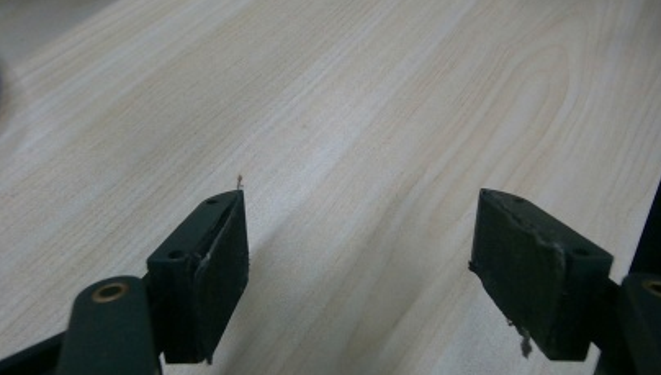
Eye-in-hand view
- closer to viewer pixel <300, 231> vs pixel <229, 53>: pixel <300, 231>
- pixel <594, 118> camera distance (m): 0.16
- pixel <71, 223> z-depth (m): 0.12
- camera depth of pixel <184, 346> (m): 0.07
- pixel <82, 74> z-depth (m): 0.14
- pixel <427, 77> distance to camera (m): 0.16
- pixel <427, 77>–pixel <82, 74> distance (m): 0.14
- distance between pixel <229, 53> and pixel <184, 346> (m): 0.12
